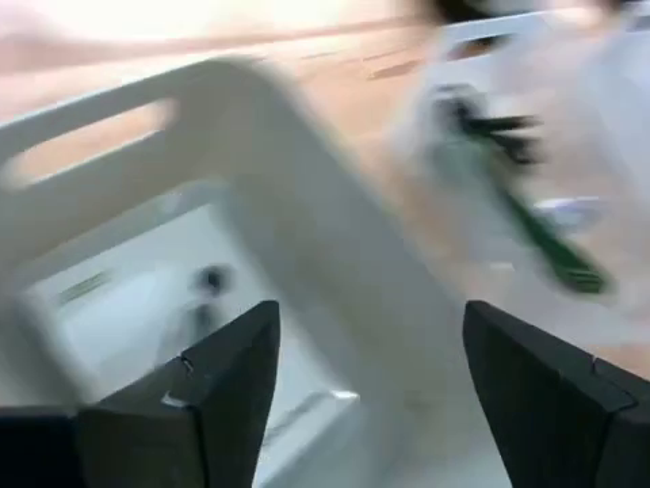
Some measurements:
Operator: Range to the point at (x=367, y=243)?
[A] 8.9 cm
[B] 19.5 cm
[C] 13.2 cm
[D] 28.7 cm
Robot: [B]
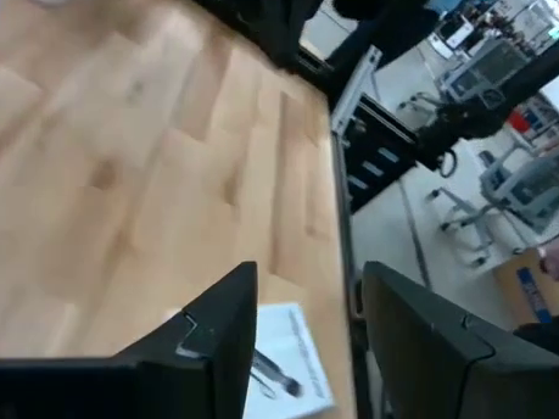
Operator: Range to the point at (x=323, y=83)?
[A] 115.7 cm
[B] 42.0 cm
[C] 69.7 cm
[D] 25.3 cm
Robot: [C]
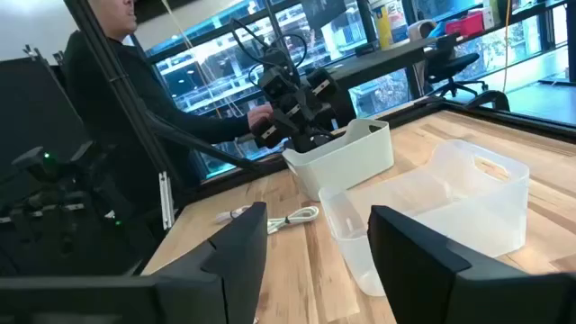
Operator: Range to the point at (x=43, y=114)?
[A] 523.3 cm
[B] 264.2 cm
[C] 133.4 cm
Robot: [C]
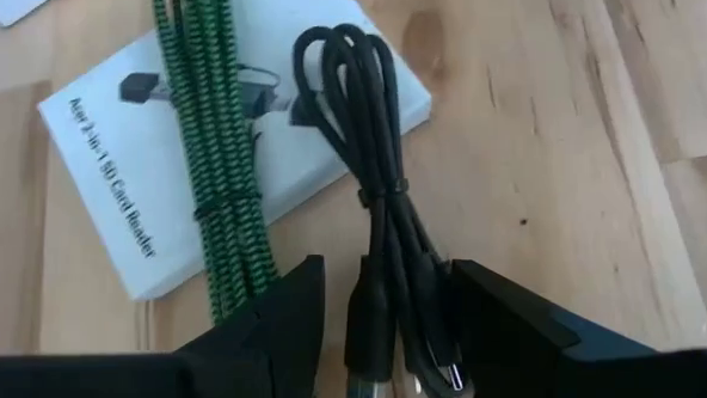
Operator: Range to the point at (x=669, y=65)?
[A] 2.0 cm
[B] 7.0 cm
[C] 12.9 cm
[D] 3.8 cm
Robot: [C]
